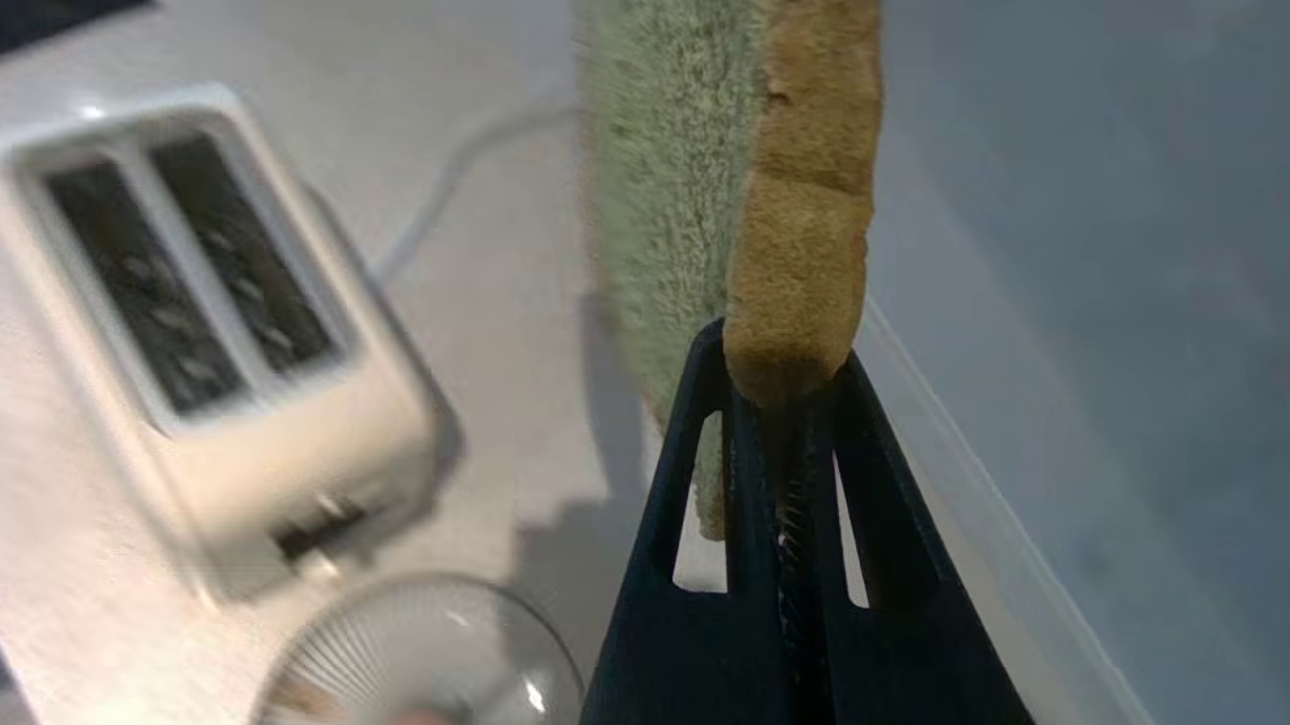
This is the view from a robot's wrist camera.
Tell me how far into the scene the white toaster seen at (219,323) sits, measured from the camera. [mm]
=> approximately 377 millimetres
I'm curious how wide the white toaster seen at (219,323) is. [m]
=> approximately 0.126 metres
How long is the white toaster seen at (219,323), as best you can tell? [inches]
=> approximately 9.0 inches
